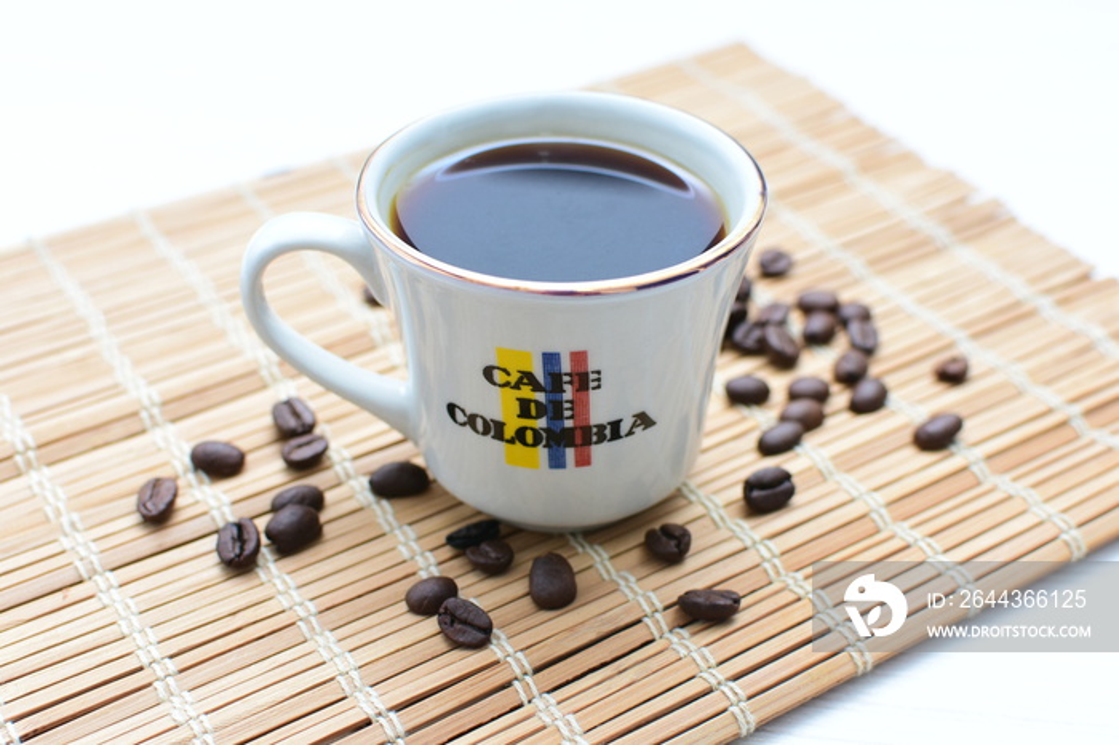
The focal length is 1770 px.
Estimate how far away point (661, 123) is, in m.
0.33
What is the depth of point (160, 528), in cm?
33.4
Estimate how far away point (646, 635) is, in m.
0.31
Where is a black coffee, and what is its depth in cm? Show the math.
Position in the image: (558, 211)
Endpoints: (395, 208), (721, 215)
Span in the image = √((721 − 395)² + (215 − 208)²) = 326 px
Physical span ≈ 5.9 cm
Distance = focal length × physical span / span in the image = 1770 × 5.9 / 326 = 32.0 cm
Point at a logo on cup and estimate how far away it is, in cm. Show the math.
Position in the image: (545, 410)
Endpoints: (448, 403), (653, 426)
Span in the image = √((653 − 448)² + (426 − 403)²) = 206 px
Physical span ≈ 3.5 cm
Distance = focal length × physical span / span in the image = 1770 × 3.5 / 206 = 30.1 cm
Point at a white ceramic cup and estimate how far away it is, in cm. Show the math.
Position in the image: (525, 342)
Endpoints: (242, 290), (716, 347)
Span in the image = √((716 − 242)² + (347 − 290)²) = 477 px
Physical span ≈ 8.3 cm
Distance = focal length × physical span / span in the image = 1770 × 8.3 / 477 = 30.8 cm
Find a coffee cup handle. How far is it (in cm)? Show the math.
Position in the image: (299, 346)
Endpoints: (272, 219), (410, 438)
Span in the image = √((410 − 272)² + (438 − 219)²) = 259 px
Physical span ≈ 4.6 cm
Distance = focal length × physical span / span in the image = 1770 × 4.6 / 259 = 31.4 cm
